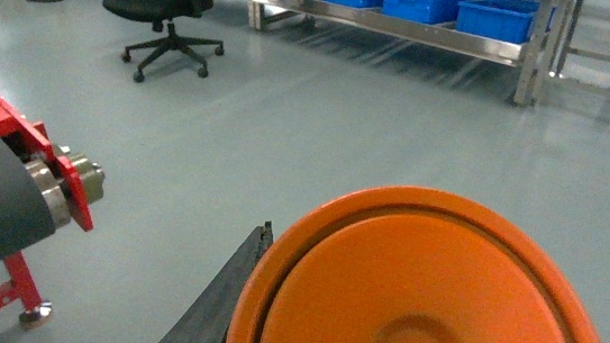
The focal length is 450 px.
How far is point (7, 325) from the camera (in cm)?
119.4
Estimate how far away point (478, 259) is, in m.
0.070
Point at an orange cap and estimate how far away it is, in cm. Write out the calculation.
Pixel: (416, 307)
Opposite edges: (242, 291), (574, 291)
Size in the image = 574 - 242 = 332 px
Real size ≈ 5.0 cm
Depth = focal length * real size / size in the image = 450 * 5.0 / 332 = 6.8 cm
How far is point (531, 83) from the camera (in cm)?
248.2
